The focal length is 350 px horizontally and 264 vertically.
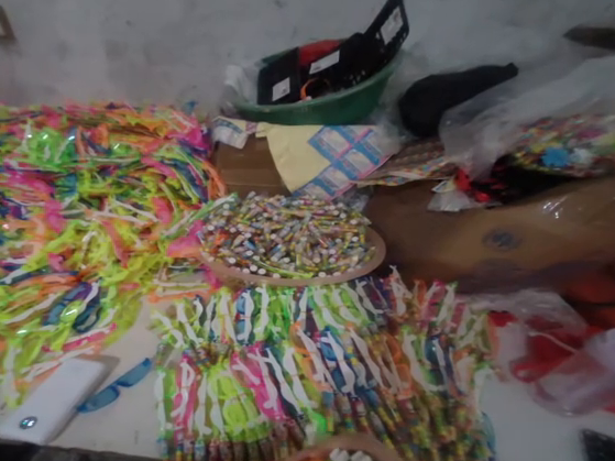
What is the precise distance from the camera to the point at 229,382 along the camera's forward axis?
1.378 feet

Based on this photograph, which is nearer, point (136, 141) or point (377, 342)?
point (377, 342)

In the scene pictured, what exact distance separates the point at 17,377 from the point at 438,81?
103.8cm

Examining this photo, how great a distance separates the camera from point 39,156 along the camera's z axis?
30.42 inches

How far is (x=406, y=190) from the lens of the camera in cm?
81.2

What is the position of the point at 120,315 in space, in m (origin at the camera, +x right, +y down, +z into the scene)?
(-0.347, 0.206, 0.570)

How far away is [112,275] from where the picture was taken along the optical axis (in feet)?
2.034

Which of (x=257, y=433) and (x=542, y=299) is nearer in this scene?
(x=257, y=433)

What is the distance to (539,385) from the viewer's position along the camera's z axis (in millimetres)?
552

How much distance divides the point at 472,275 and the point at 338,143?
443 millimetres

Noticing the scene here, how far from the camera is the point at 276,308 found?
0.573 m

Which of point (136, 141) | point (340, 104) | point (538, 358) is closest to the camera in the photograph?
point (538, 358)

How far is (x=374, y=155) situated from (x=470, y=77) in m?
0.233

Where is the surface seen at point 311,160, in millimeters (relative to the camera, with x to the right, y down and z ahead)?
(-1, -193, 820)

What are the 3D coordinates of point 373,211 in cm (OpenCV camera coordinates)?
(14.6, -5.0, 88.6)

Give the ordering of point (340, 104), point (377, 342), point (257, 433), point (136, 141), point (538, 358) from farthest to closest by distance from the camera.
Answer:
point (136, 141), point (340, 104), point (538, 358), point (377, 342), point (257, 433)

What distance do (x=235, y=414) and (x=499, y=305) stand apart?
0.615 m

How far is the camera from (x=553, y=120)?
682 millimetres

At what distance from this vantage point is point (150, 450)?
346mm

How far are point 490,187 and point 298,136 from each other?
37.9 cm

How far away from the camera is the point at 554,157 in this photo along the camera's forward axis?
61.9cm

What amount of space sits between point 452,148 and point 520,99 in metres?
0.114
